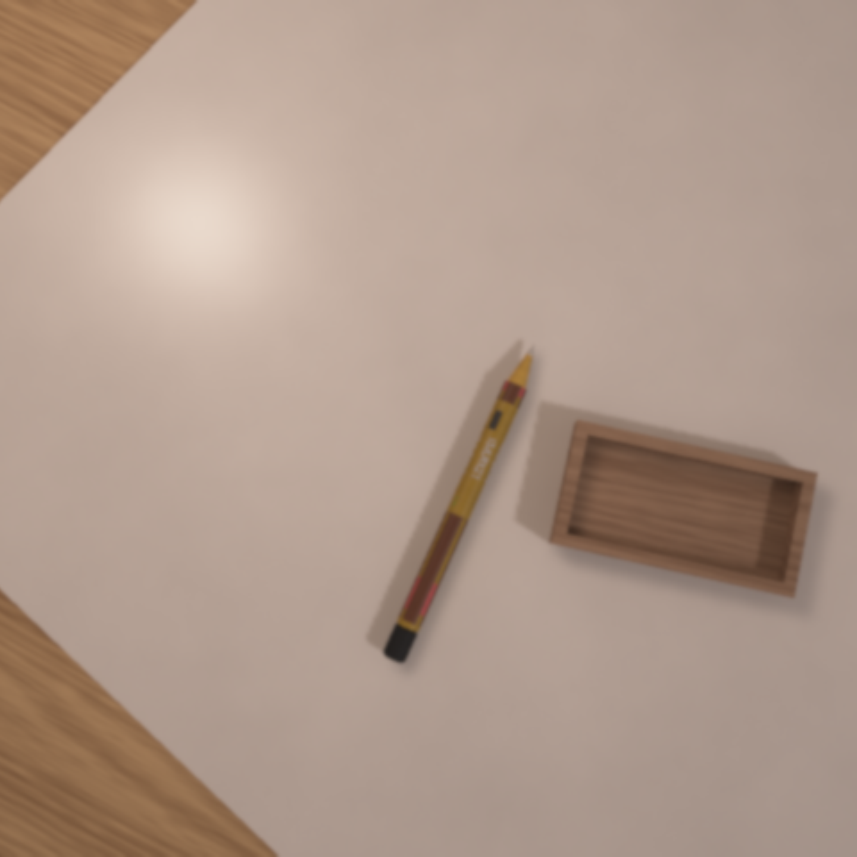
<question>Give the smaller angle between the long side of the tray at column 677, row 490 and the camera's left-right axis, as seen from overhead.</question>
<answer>13°</answer>
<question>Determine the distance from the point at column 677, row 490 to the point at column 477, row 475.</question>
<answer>7.3 centimeters</answer>
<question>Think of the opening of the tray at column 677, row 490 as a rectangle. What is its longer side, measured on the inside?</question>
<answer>7.8 centimeters</answer>
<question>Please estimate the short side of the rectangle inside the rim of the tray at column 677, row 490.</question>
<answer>3.6 centimeters</answer>
